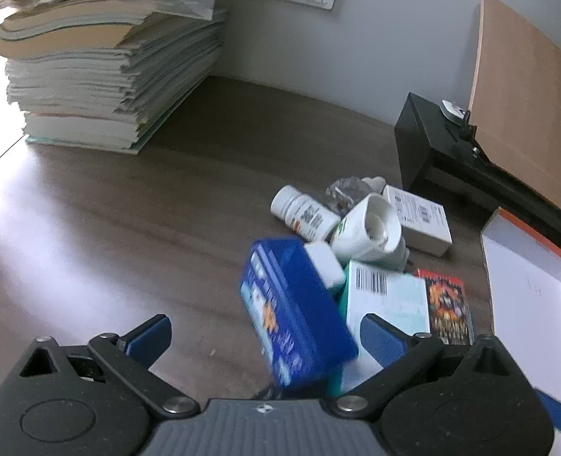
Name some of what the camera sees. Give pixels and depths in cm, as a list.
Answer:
- blue box (292, 308): 15.5 cm
- white pill bottle (304, 213): 25.2 cm

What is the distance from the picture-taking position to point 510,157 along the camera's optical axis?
289 mm

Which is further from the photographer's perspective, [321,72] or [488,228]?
[321,72]

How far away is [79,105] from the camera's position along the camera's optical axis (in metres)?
0.250

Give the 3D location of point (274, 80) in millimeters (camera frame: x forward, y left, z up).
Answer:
(490, 9, 271)

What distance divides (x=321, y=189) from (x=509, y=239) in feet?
0.909

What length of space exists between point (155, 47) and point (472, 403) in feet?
1.160

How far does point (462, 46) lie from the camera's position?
349mm

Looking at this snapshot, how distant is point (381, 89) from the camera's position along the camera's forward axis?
0.452m

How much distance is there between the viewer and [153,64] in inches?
10.10

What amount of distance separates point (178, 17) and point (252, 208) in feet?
0.842

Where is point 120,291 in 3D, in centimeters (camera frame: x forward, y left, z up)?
(20.2, 12.5, -4.8)

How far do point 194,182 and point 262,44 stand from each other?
32.1 cm

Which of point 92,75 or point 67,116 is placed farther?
point 67,116

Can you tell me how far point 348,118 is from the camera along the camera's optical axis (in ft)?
1.509

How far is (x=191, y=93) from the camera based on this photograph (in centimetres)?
42.9

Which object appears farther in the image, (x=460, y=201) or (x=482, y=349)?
(x=460, y=201)

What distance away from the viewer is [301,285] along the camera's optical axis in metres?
0.167
